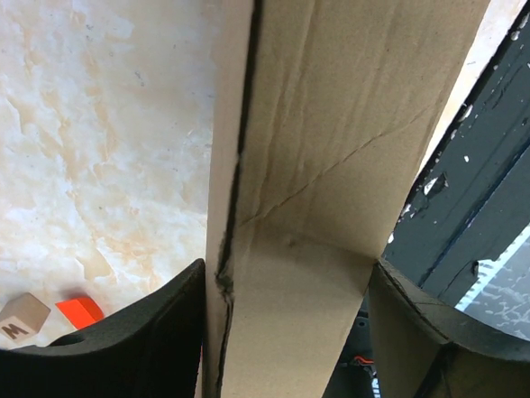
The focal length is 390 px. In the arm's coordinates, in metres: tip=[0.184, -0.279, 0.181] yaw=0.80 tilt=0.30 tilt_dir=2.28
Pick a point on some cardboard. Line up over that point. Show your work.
Cardboard: pixel (338, 68)
Spot straight below the gripper: (290, 267)
Gap right in the image ≈ 0.011 m
Gap up in the image ≈ 0.076 m
Image right, in the arm's axes = (cos(yaw), sin(yaw)) = (cos(0.80), sin(0.80)) = (0.697, 0.717)
Image up, in the arm's axes = (-sin(yaw), cos(yaw)) = (-0.717, 0.697)
Move = gap right × image right + gap up × image up = 0.011 × (0.697, 0.717) + 0.076 × (-0.717, 0.697) = (-0.047, 0.061) m
Target = tip + move = (0.184, -0.279) + (-0.047, 0.061) = (0.137, -0.218) m
Length of the move = √((-0.047)² + 0.061²) = 0.077 m
Lined up to begin with (within 0.02 m)? 0.077 ≥ 0.02, so no
